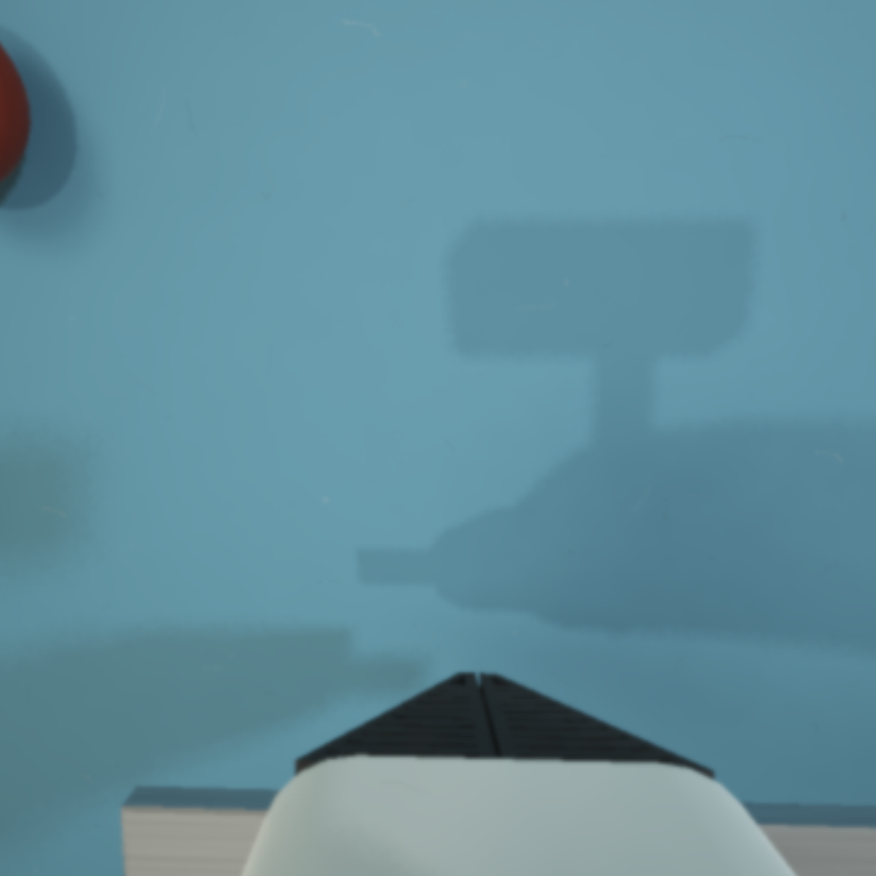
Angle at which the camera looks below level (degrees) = 67°
